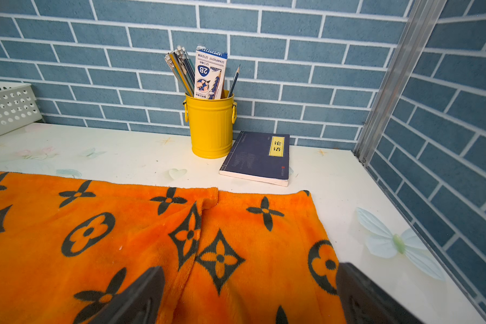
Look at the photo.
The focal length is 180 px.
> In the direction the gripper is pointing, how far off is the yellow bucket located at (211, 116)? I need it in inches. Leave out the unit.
11.6
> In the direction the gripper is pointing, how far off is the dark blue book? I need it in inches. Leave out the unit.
11.4
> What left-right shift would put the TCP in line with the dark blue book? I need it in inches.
right: 1.0
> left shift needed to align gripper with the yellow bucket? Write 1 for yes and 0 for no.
1
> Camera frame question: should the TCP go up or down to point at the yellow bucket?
up
